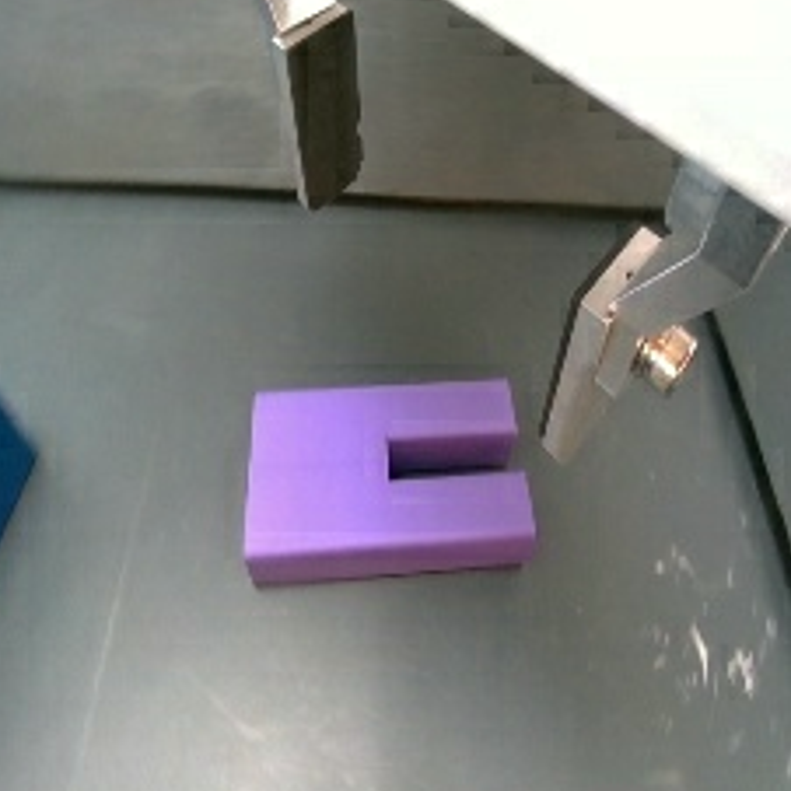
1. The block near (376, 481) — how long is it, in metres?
0.098 metres.
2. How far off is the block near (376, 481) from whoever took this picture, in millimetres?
196 millimetres.
